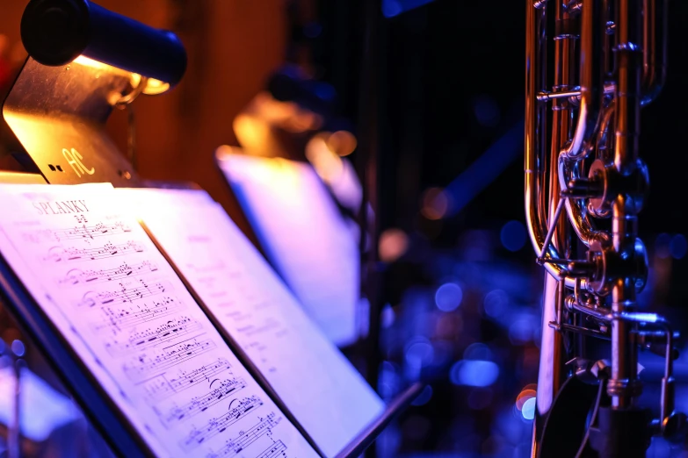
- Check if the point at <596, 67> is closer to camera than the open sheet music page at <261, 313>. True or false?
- true
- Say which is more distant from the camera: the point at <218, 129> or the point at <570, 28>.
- the point at <218, 129>
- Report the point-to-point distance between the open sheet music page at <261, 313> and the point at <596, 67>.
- 349 mm
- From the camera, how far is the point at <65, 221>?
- 707 mm
